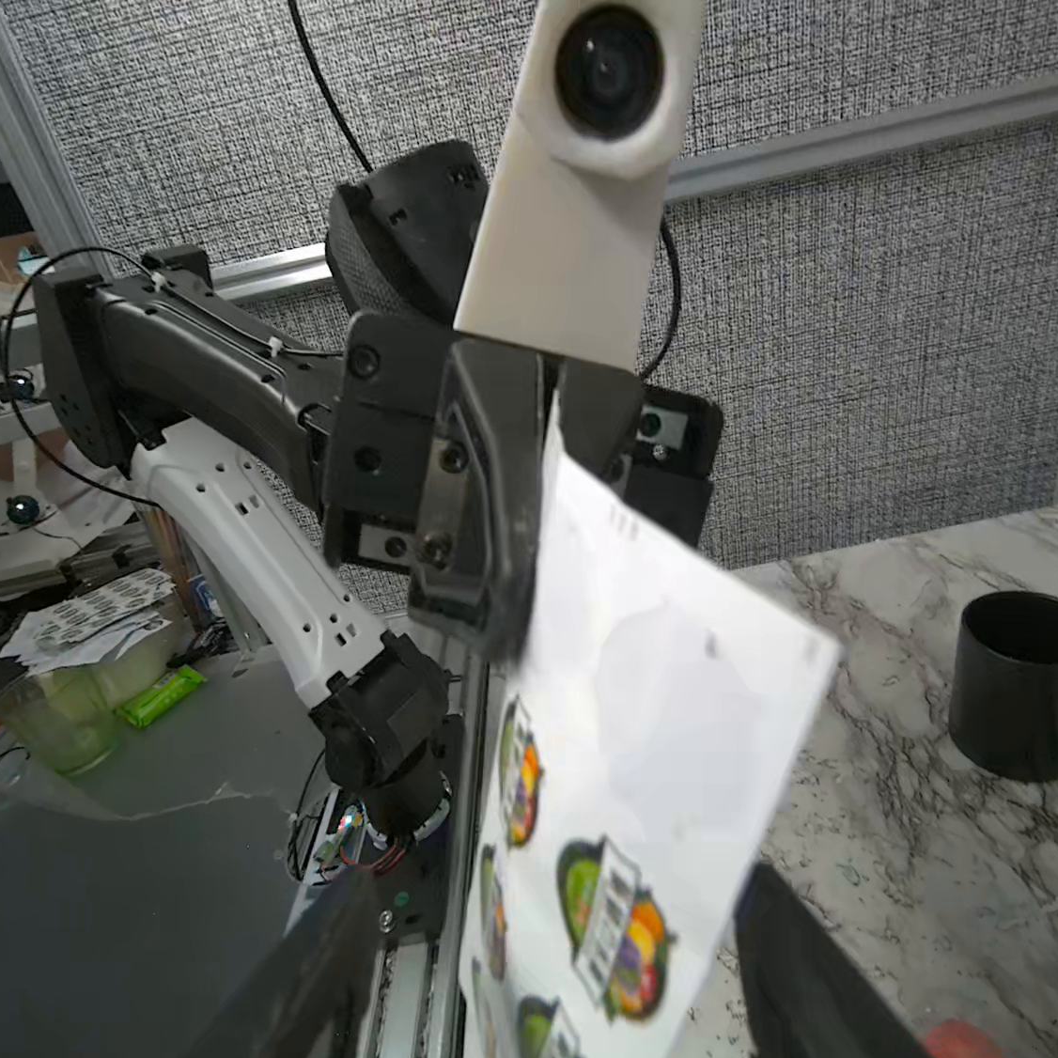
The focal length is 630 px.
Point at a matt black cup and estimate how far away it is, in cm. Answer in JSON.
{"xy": [1028, 640], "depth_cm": 47.4}
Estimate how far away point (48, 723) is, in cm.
67.3
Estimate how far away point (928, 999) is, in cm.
35.2
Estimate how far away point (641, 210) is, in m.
0.136
